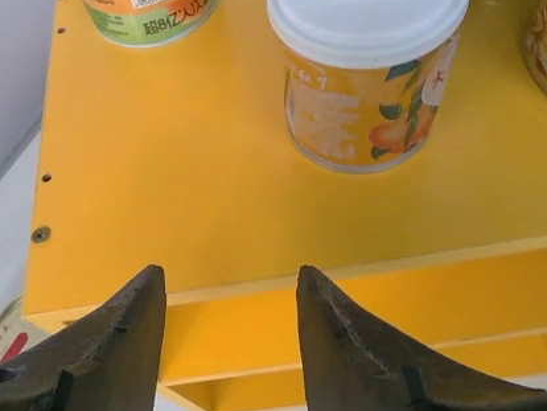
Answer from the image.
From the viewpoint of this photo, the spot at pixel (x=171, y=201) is 23 centimeters away.
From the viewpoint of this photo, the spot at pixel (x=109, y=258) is 22 centimeters away.
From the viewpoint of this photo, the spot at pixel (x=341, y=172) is 23 centimeters away.
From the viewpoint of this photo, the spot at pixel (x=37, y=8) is 72 centimeters away.
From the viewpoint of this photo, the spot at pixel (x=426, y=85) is 19 centimeters away.
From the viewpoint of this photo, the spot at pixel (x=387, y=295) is 36 centimeters away.
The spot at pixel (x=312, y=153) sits 22 centimeters from the camera.
